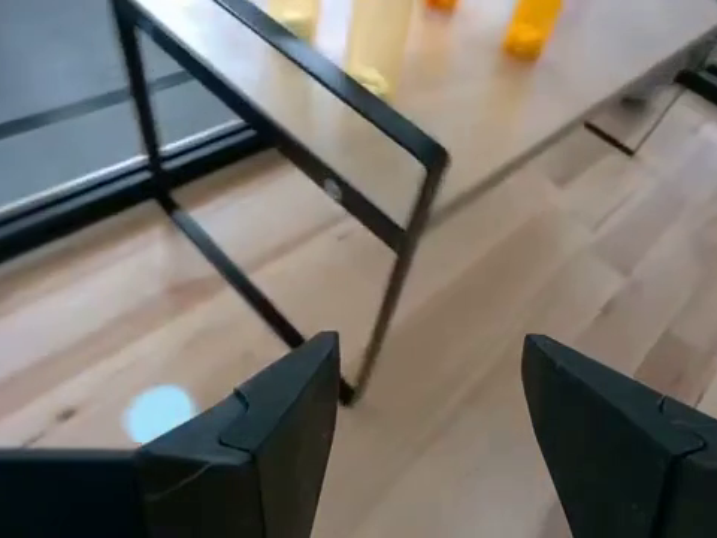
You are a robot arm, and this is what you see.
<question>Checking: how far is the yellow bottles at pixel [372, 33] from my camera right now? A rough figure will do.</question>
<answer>Roughly 19 cm.</answer>
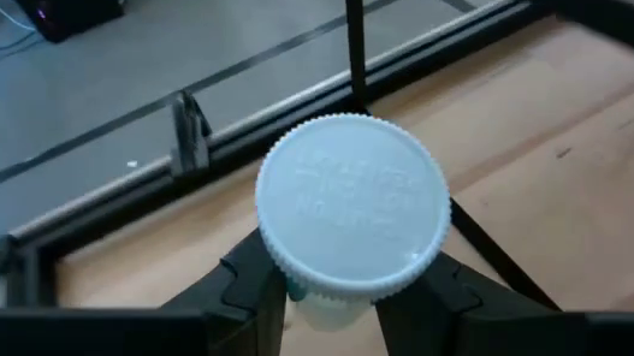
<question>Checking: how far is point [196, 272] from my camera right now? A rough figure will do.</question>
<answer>Roughly 24 cm.</answer>
